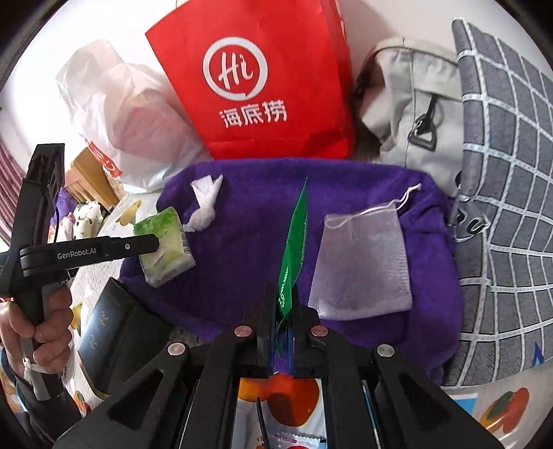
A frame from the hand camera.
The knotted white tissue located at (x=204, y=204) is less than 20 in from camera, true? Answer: yes
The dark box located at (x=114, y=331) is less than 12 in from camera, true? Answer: yes
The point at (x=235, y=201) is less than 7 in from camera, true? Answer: no
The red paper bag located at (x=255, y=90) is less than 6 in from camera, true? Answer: no
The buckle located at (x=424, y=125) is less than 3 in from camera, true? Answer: no
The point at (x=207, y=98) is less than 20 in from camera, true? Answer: yes
